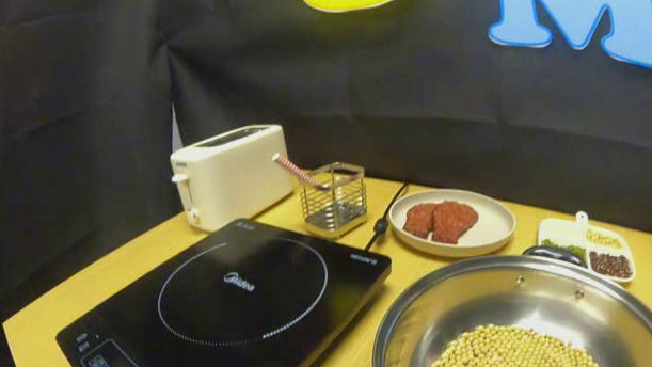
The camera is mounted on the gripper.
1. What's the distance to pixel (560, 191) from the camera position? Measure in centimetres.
54 centimetres
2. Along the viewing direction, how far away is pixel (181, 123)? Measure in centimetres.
95 centimetres
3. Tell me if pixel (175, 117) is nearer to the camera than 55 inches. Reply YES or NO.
YES
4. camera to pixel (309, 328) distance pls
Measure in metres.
0.27 metres
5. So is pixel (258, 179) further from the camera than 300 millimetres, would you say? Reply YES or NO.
YES
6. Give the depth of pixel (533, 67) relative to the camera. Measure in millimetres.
501 millimetres
